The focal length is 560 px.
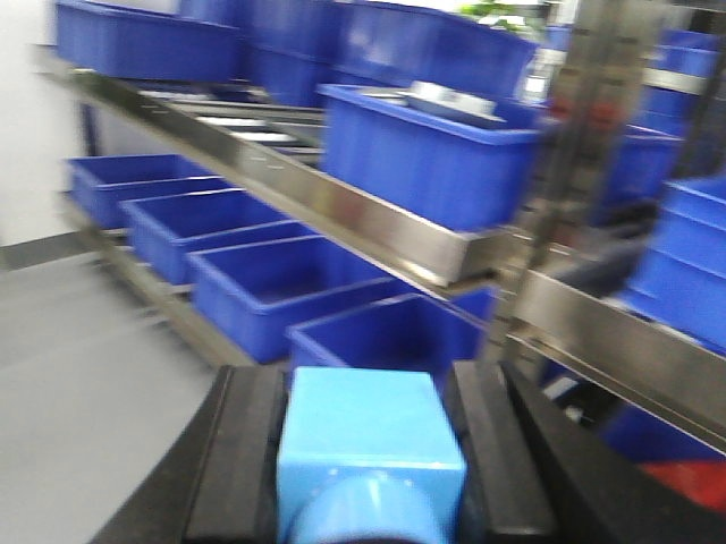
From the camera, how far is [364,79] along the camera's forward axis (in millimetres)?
1572

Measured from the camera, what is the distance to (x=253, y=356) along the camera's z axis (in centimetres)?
148.9

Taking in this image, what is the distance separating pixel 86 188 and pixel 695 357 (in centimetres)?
198.4

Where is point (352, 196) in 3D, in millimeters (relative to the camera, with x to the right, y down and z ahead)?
(-11, -90, 881)

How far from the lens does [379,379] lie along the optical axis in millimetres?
118

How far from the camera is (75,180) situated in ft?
6.884

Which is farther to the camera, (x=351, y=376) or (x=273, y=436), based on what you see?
(x=351, y=376)

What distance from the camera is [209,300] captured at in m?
1.612

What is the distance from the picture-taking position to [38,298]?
2311 mm

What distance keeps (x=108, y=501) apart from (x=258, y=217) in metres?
1.105

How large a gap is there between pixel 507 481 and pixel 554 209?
2.281 ft

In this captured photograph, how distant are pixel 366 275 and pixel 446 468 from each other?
172.1 cm

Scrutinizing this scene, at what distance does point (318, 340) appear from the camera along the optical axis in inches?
53.75

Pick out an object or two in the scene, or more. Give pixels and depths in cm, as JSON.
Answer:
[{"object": "light blue block", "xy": [370, 421], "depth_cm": 10.2}]

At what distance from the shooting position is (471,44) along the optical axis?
151.3 centimetres

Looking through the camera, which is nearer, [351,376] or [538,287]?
[351,376]

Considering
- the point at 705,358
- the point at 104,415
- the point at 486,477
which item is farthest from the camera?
the point at 104,415

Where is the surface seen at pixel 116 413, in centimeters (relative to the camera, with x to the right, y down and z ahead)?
(-75.1, 49.3, 177.1)
